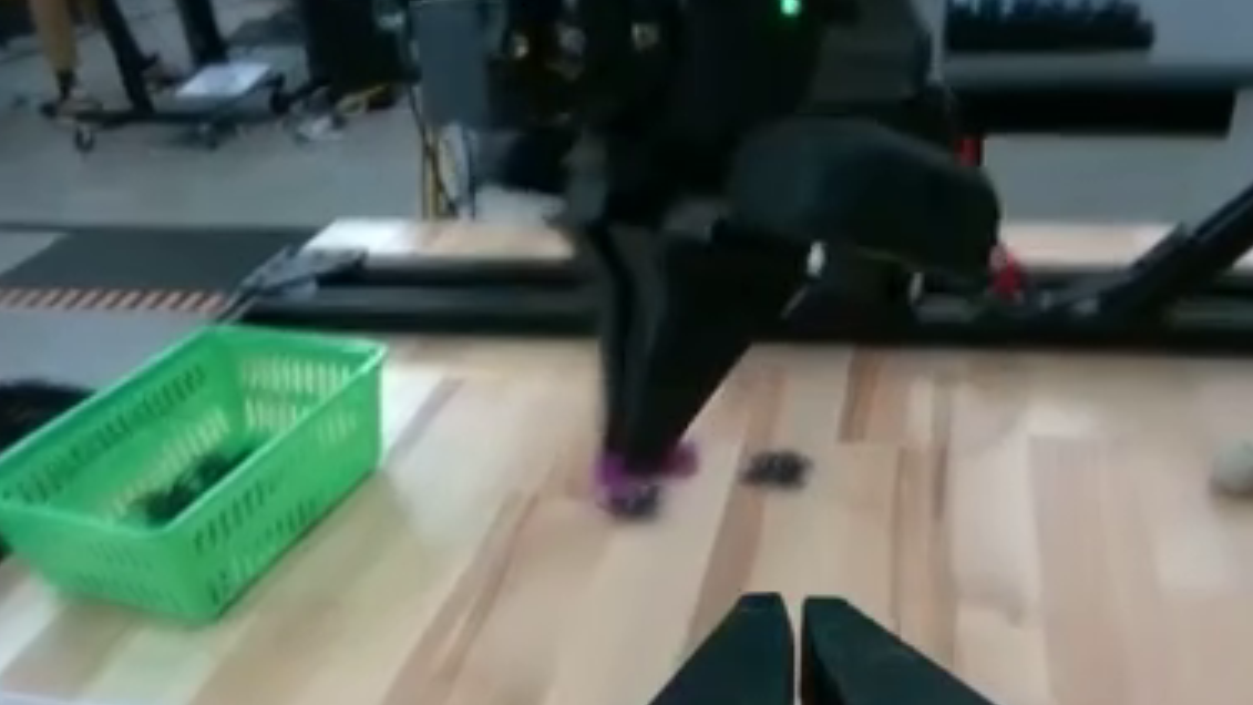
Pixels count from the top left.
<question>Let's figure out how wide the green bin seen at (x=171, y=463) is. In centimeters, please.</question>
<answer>16.7 cm.</answer>
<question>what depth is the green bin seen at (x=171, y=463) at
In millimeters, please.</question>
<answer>514 mm.</answer>
